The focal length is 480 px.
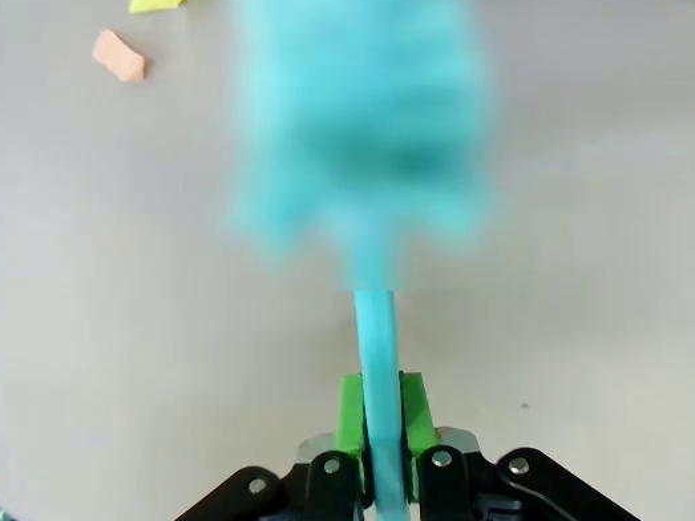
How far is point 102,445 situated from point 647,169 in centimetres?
38.7

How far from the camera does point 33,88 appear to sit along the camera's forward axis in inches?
10.21

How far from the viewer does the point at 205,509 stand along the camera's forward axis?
9.1 centimetres

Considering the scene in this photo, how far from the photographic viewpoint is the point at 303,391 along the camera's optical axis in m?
0.261

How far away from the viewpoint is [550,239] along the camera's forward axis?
0.725 ft

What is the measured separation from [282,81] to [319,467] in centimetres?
8.4

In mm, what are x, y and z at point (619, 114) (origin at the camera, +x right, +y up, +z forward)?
(133, 71, 202)

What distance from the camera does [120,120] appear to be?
0.251m

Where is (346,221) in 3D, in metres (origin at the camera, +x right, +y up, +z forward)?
(0.000, 0.009, 0.108)

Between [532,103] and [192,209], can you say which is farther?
[192,209]

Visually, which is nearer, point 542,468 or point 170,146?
point 542,468

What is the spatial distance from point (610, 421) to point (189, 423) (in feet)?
0.827

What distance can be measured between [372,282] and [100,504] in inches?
13.71

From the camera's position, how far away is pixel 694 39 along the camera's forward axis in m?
0.185

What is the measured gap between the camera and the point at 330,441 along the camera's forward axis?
0.117 meters

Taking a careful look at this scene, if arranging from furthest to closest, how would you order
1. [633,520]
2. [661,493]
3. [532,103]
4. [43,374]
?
[43,374] > [661,493] > [532,103] > [633,520]

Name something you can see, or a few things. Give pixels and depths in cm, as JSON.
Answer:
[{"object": "duster", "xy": [360, 110], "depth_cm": 9.8}]

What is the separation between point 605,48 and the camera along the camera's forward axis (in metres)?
0.197
